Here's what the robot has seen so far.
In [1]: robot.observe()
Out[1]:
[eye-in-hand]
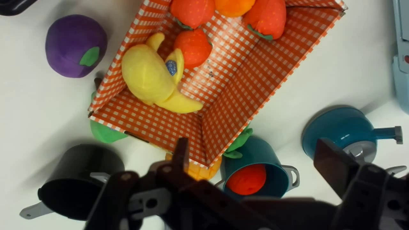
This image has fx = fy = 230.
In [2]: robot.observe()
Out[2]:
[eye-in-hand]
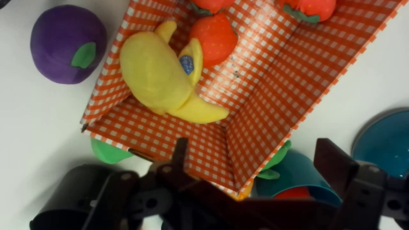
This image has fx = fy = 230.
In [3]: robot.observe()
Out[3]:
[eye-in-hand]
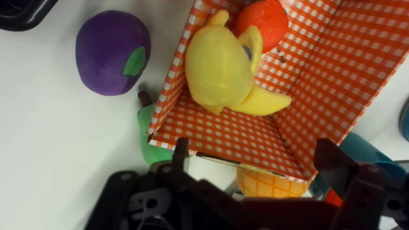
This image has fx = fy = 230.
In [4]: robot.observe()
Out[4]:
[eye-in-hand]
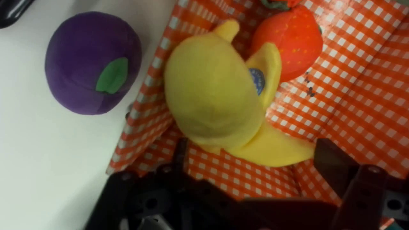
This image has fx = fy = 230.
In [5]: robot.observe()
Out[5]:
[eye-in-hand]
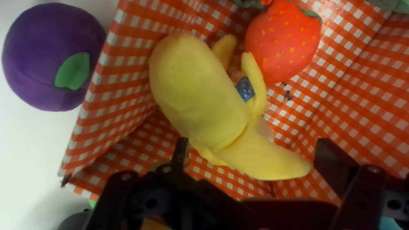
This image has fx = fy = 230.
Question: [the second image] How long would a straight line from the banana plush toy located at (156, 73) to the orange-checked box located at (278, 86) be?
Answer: Straight line: 0.145 m.

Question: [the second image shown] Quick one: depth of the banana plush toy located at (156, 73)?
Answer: It's 0.183 m away.

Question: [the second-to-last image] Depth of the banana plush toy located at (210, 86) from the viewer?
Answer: About 0.109 m from the camera.

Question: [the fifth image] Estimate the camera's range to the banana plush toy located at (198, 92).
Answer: Roughly 0.138 m from the viewpoint.

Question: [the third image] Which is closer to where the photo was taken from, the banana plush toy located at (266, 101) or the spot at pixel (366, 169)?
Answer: The spot at pixel (366, 169).

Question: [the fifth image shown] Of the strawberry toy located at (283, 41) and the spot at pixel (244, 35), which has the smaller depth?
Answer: The nearer one is the strawberry toy located at (283, 41).

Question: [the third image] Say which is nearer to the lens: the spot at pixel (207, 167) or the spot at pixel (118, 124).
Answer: Pretty sure it's the spot at pixel (118, 124).

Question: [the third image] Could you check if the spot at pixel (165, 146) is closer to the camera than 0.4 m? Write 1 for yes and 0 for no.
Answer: 1

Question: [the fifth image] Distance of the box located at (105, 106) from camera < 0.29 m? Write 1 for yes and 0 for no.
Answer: 1

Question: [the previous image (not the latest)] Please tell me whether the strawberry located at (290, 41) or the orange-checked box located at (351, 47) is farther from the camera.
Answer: I'd go with the orange-checked box.

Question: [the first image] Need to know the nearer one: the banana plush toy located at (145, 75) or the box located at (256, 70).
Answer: That's the banana plush toy.

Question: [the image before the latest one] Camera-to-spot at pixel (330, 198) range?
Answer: 0.192 m from the camera.

